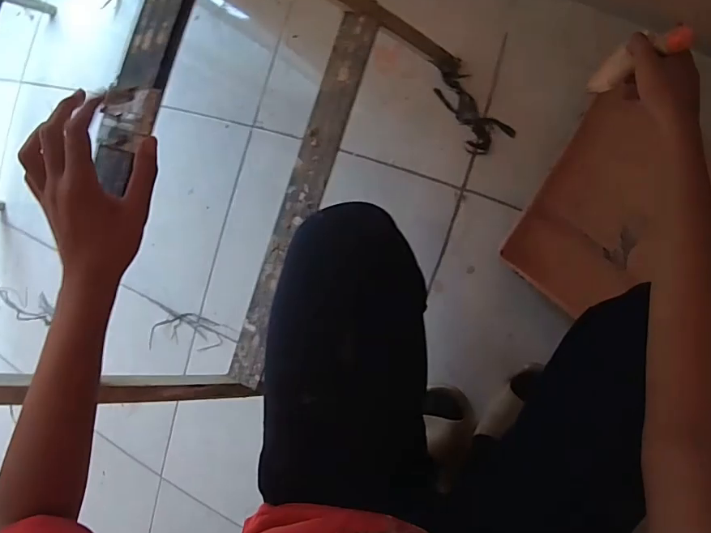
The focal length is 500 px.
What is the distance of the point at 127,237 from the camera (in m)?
0.378

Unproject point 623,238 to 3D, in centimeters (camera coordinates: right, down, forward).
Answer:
(42.2, -4.8, 70.0)

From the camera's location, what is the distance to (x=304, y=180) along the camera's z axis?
609 millimetres

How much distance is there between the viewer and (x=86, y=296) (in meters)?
0.369

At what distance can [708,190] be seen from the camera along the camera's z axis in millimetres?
353

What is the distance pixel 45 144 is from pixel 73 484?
30.9cm

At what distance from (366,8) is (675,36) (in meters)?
0.369

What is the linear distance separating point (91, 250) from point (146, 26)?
0.690 ft

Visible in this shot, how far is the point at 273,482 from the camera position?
0.527m

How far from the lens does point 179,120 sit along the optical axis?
921 millimetres

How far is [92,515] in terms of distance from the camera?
3.549 ft

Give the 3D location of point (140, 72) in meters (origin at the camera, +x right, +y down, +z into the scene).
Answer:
(-0.181, -0.174, 0.384)

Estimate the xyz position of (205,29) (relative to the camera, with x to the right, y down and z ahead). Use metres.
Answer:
(-0.282, -0.481, 0.889)

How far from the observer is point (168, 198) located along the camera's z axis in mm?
943

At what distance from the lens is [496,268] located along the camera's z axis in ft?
2.587
